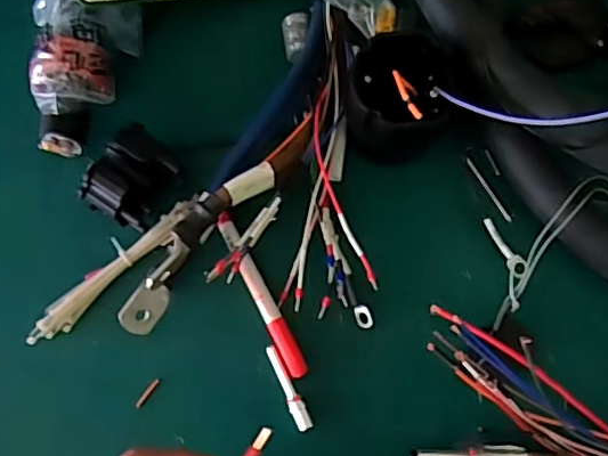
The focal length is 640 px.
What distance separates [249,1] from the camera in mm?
493

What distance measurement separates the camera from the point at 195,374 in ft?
1.38

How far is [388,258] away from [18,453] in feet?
0.90

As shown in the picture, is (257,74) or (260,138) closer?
(260,138)

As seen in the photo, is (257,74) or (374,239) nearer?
(374,239)

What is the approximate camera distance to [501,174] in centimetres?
45.3

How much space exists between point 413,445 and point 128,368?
192 millimetres

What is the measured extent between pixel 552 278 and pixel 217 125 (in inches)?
10.47

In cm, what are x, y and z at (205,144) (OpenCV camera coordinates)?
(-7.4, -6.3, 48.2)

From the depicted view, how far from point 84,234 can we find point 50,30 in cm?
13.9

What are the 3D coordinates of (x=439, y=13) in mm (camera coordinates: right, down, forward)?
(92, -145, 430)

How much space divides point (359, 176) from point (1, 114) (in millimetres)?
259

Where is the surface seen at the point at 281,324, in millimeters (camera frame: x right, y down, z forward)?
(-15, 63, 418)

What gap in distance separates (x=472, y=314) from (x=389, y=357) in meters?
0.06

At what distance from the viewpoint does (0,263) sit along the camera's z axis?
42.8 cm

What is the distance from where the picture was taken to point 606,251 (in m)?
0.42

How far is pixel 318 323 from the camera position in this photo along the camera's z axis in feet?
1.40

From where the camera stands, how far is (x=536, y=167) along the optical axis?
1.413ft

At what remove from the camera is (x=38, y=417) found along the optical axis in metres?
0.41

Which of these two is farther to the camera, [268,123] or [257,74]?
[257,74]

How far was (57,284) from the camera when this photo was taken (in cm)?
43.9
